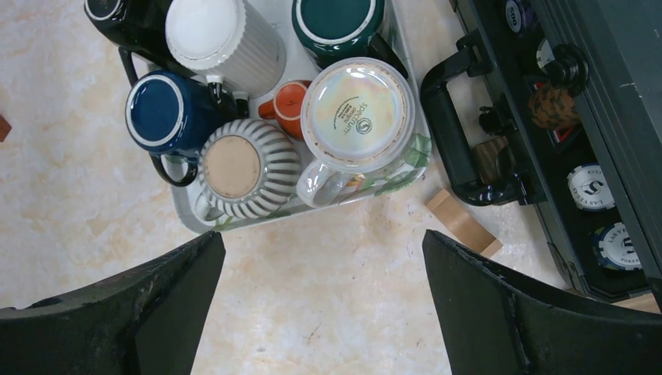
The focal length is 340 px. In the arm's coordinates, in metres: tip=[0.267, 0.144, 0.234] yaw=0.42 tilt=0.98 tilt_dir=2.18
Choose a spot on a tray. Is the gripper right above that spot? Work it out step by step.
Tray: at (366, 187)
Spot straight below the gripper: (382, 226)
Error right in the picture ≈ -0.016 m
Error up in the picture ≈ 0.041 m
Picture right, in the arm's axes = (cos(yaw), sin(yaw)) = (cos(0.42), sin(0.42)) = (0.913, 0.408)
Picture up, in the arm's axes = (-sin(yaw), cos(yaw)) = (-0.408, 0.913)
Move = error right * picture right + error up * picture up = -0.016 * (0.913, 0.408) + 0.041 * (-0.408, 0.913) = (-0.031, 0.031) m
Goal = tip + move = (0.267, 0.144) + (-0.031, 0.031) = (0.236, 0.175) m
Distance to move = sqrt((-0.031)^2 + 0.031^2) = 0.044 m
Lined up (within 0.02 m)? 0.044 >= 0.02, so no
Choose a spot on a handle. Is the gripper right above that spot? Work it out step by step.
Handle: at (322, 183)
Spot straight below the gripper: (382, 226)
Error right in the picture ≈ -0.037 m
Error up in the picture ≈ 0.037 m
Picture right, in the arm's axes = (cos(yaw), sin(yaw)) = (cos(0.42), sin(0.42)) = (0.913, 0.408)
Picture up, in the arm's axes = (-sin(yaw), cos(yaw)) = (-0.408, 0.913)
Move = error right * picture right + error up * picture up = -0.037 * (0.913, 0.408) + 0.037 * (-0.408, 0.913) = (-0.049, 0.019) m
Goal = tip + move = (0.267, 0.144) + (-0.049, 0.019) = (0.218, 0.163) m
Distance to move = sqrt((-0.049)^2 + 0.019^2) = 0.053 m
Lined up (within 0.02 m)? 0.053 >= 0.02, so no
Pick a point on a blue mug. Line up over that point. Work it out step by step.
Blue mug: at (173, 116)
Spot straight below the gripper: (382, 226)
Error right in the picture ≈ -0.188 m
Error up in the picture ≈ 0.105 m
Picture right, in the arm's axes = (cos(yaw), sin(yaw)) = (cos(0.42), sin(0.42)) = (0.913, 0.408)
Picture up, in the arm's axes = (-sin(yaw), cos(yaw)) = (-0.408, 0.913)
Move = error right * picture right + error up * picture up = -0.188 * (0.913, 0.408) + 0.105 * (-0.408, 0.913) = (-0.214, 0.019) m
Goal = tip + move = (0.267, 0.144) + (-0.214, 0.019) = (0.053, 0.163) m
Distance to move = sqrt((-0.214)^2 + 0.019^2) = 0.215 m
Lined up before moving (within 0.02 m)? 0.215 >= 0.02, so no
